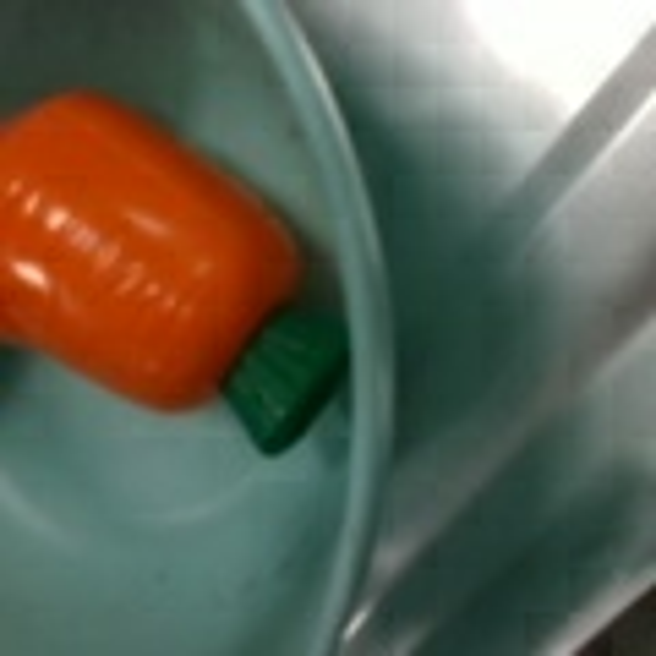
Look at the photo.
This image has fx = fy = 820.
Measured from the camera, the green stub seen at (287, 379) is 0.105m away.
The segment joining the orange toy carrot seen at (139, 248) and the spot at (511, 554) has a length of 0.064m.
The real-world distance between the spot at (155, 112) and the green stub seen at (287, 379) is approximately 0.050m.
